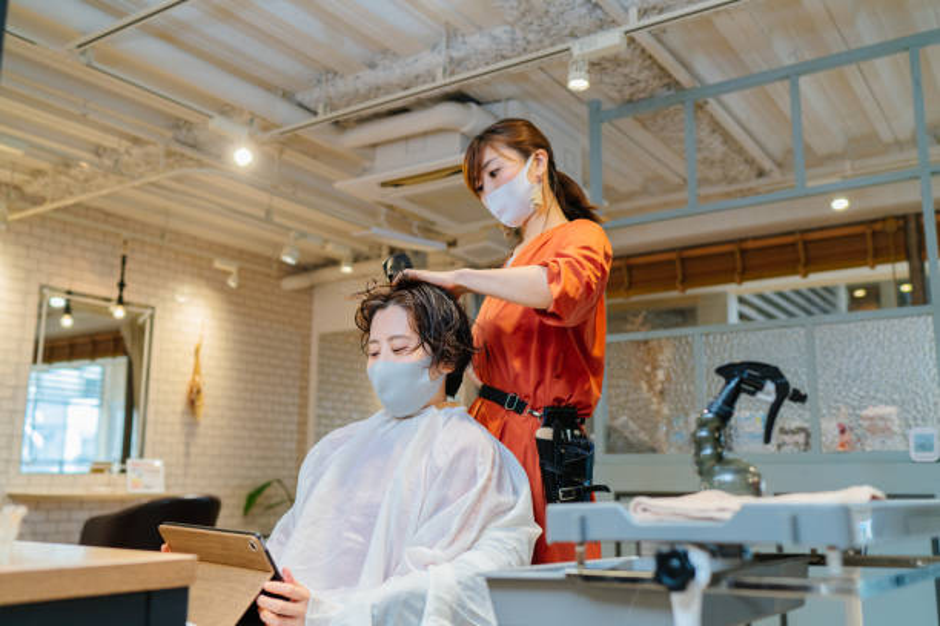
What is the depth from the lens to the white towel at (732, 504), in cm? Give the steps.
Opposite edges: (627, 507), (881, 499)
Real size across the line of sight ~ 24.9 cm
Size in pixels = sqrt((881 - 627)**2 + (507 - 499)**2) = 254 px
Focal length ~ 870 px
Depth = focal length * real size / size in pixels = 870 * 24.9 / 254 = 85.3 cm
